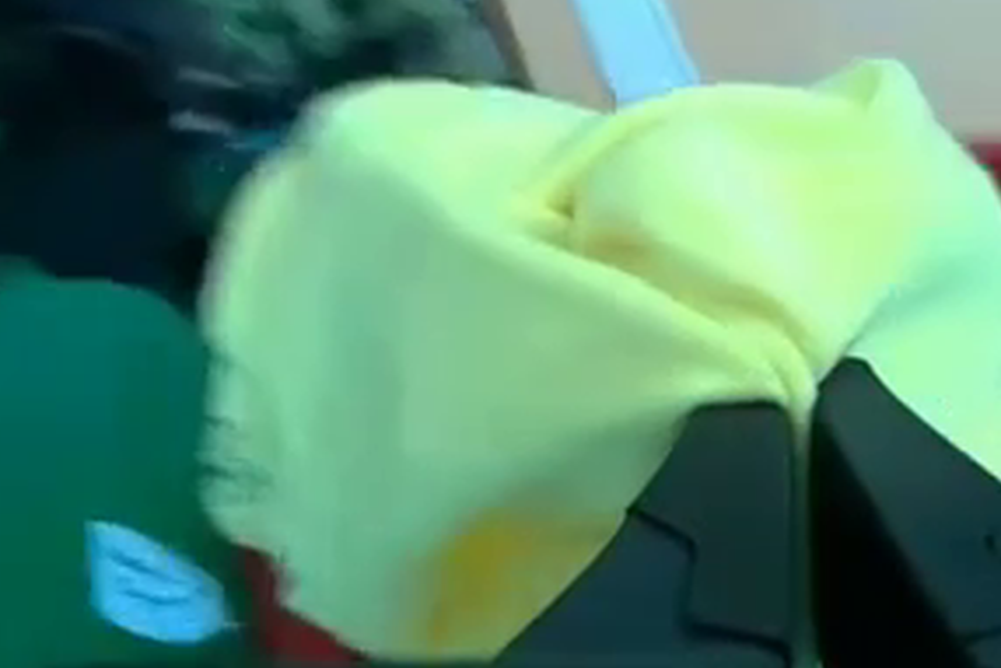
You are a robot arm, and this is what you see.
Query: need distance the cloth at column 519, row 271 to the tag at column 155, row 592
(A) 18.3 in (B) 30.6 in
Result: (A)
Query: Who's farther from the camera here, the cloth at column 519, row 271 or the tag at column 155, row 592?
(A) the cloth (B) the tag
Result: (B)
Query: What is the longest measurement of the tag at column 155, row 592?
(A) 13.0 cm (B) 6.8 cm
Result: (B)
